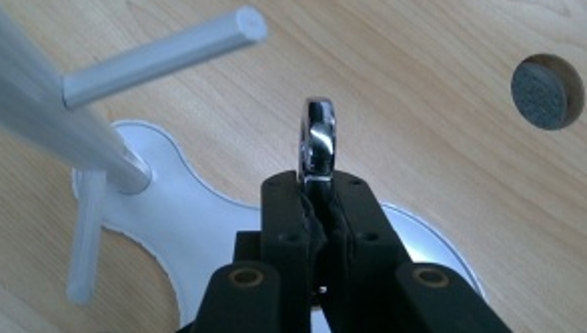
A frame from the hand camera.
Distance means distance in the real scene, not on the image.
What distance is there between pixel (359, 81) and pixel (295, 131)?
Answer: 4.9 cm.
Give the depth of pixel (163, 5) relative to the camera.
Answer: 25.0 cm.
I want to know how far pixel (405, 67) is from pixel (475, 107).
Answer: 4.9 cm.
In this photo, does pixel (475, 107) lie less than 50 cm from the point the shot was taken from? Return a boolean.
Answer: True
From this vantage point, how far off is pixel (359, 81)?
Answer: 26.0 cm.
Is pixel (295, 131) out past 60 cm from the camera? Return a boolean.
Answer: False
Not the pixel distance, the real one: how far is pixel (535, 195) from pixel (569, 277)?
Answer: 5.2 cm.
